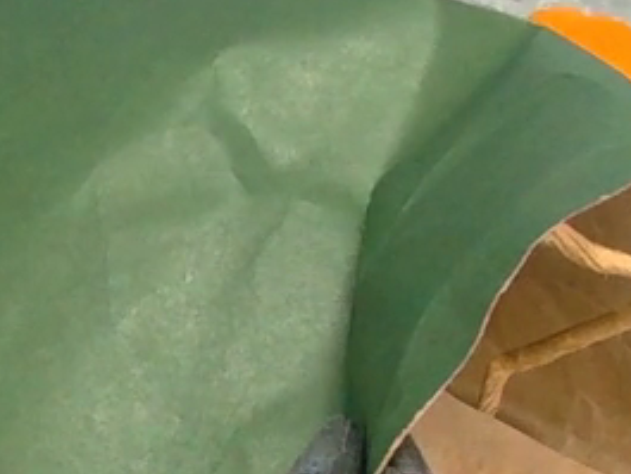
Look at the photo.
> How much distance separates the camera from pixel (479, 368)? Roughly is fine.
179 mm, roughly.
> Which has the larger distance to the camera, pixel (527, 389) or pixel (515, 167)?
The more distant is pixel (527, 389).
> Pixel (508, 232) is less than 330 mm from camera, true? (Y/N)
Y
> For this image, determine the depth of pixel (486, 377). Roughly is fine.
It's 178 mm away.
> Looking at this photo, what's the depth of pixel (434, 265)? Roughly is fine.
Somewhere near 150 mm.
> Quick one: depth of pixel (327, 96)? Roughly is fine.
About 212 mm.
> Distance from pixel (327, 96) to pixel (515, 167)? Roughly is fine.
The distance is about 64 mm.
